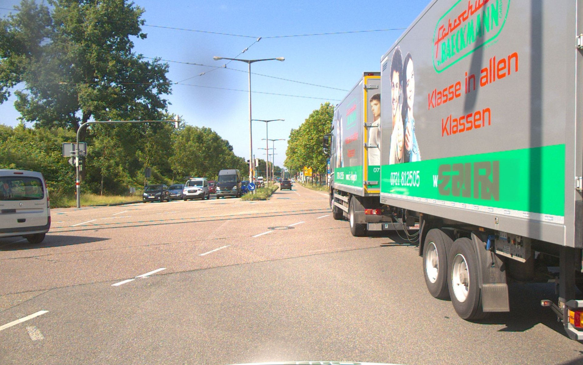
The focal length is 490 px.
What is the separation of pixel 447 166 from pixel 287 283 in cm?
297

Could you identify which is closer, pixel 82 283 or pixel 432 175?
pixel 432 175

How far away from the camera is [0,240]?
10.8m

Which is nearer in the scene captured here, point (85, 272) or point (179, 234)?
point (85, 272)

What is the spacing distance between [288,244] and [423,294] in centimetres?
534

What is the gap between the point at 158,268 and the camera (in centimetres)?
886

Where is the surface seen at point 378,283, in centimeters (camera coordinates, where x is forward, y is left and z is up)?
(719, -120, -145)

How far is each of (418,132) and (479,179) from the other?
213 centimetres

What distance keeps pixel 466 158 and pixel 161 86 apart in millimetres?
49522

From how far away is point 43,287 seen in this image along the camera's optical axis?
292 inches

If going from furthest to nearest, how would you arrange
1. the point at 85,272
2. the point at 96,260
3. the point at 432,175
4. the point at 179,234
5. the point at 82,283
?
1. the point at 179,234
2. the point at 96,260
3. the point at 85,272
4. the point at 82,283
5. the point at 432,175

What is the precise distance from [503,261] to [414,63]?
338 centimetres

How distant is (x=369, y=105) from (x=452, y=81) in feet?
16.8

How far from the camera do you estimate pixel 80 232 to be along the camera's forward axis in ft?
50.1

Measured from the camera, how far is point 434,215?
6.38m

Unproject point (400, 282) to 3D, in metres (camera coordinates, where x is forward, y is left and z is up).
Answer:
(7.30, -1.55, -1.45)

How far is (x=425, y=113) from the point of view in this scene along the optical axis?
21.6ft

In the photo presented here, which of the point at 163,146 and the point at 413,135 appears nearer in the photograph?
the point at 413,135

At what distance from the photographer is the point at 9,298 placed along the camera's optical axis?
6919 mm

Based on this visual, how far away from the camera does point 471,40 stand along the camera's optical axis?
5.00 meters

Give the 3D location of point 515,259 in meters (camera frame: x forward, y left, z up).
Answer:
(4.63, -2.07, -0.72)

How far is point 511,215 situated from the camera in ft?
13.5

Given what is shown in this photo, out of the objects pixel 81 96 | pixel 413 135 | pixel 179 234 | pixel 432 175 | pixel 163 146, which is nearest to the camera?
pixel 432 175
